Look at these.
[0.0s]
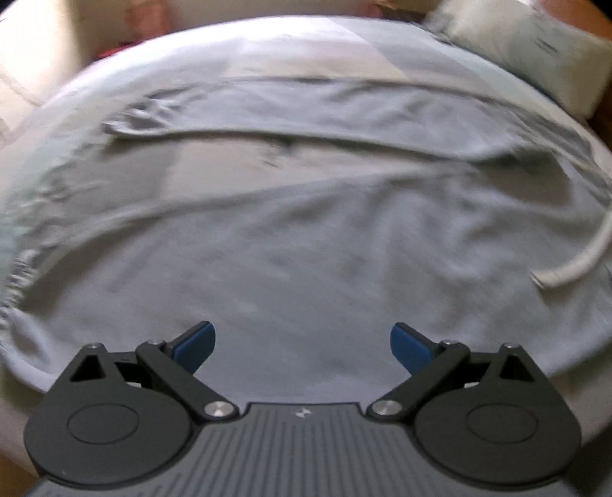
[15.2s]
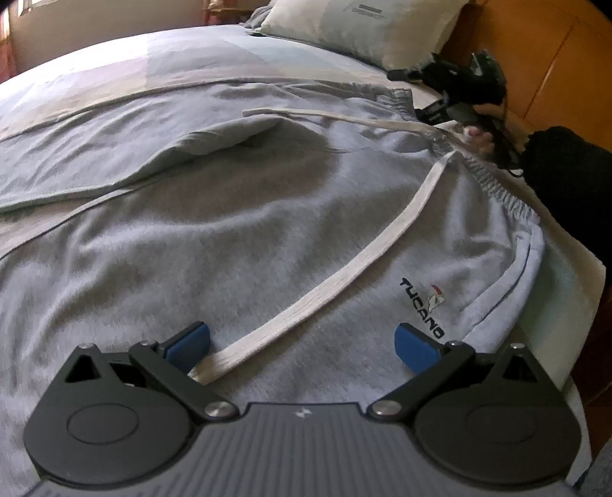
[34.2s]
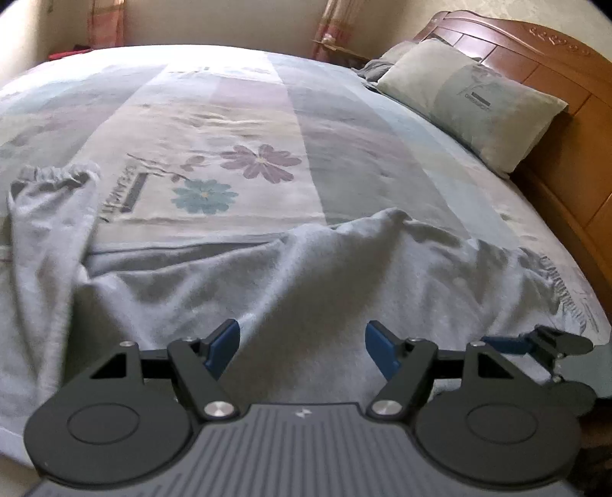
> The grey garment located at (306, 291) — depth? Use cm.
20.9
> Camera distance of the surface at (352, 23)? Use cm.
168.3
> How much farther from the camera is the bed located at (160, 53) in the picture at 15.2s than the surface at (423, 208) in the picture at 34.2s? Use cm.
10.7
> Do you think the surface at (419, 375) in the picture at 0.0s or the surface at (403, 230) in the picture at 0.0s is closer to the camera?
surface at (419, 375) in the picture at 0.0s
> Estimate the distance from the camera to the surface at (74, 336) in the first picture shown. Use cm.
15.3
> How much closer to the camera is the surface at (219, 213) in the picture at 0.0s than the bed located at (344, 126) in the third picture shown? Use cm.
30.9
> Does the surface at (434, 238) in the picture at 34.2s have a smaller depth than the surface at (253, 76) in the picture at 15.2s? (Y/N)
Y.
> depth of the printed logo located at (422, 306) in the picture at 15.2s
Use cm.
17.7
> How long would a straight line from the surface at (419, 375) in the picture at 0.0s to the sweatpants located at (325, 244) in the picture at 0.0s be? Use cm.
13.6
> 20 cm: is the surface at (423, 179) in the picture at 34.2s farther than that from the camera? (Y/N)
Y.
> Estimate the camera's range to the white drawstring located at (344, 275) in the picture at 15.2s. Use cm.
17.9
